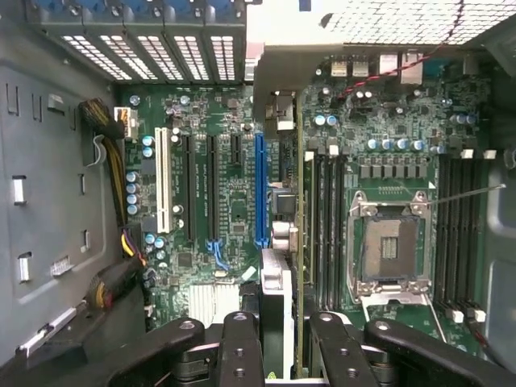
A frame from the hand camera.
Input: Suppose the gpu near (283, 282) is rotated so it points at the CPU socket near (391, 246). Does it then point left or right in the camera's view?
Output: right
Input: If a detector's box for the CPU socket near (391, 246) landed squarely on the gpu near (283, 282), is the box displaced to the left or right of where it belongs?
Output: left
